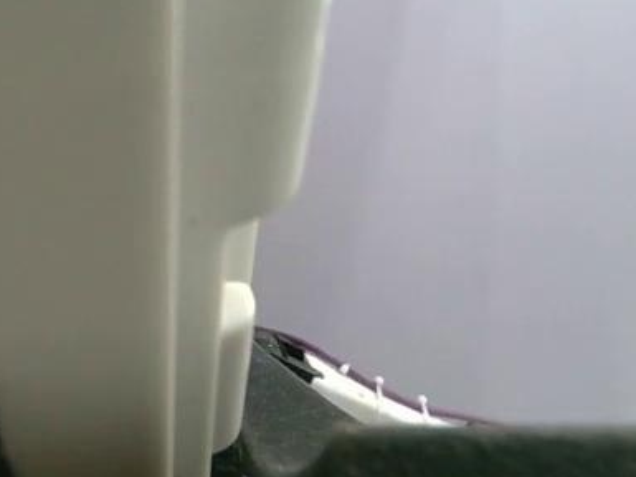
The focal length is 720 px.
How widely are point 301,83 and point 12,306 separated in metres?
0.028

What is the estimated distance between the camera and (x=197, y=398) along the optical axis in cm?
6.7

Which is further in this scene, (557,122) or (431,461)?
(557,122)

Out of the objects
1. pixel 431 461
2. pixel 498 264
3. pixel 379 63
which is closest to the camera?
pixel 431 461

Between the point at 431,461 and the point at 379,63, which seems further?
the point at 379,63

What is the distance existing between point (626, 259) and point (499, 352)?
0.628 ft

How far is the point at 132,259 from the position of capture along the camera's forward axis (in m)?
0.050

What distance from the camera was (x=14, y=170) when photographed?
44 mm

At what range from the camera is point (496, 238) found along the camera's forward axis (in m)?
0.935

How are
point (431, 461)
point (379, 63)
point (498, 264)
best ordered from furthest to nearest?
1. point (498, 264)
2. point (379, 63)
3. point (431, 461)

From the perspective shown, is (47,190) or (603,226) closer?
(47,190)

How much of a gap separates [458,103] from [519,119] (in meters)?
0.077

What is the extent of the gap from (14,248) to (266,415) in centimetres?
4.3

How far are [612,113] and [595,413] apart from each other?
0.379 m

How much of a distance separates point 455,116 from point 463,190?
0.091m

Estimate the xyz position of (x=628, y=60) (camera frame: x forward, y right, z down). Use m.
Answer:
(0.923, 0.361, -0.214)

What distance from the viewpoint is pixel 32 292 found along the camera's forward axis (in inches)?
1.95

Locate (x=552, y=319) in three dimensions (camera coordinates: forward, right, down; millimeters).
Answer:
(968, 283, 99)

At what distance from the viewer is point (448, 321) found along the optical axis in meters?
0.944

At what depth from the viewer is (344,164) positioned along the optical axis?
2.904 feet

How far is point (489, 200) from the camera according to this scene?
925mm

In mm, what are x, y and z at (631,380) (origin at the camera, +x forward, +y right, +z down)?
(1002, 386, 177)

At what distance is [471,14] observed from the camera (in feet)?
2.892
